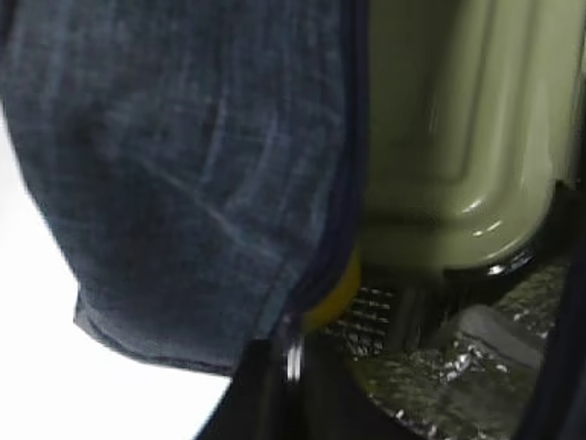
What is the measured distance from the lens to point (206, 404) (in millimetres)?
292

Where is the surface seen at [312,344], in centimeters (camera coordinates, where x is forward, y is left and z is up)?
(11.3, -0.3, -1.9)

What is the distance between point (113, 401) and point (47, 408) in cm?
2.7

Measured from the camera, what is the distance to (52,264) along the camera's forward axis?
0.30 meters

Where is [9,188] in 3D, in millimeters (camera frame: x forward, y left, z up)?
(305, 115, 13)

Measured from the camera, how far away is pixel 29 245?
11.91 inches

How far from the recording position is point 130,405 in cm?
29.6

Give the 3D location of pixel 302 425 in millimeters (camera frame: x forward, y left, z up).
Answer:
(99, -1, -27)

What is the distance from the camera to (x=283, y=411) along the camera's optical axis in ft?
0.32

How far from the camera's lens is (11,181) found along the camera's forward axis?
1.003ft

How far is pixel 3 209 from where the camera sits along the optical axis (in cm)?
30.5

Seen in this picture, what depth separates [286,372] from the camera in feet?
0.34

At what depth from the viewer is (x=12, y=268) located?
304 mm
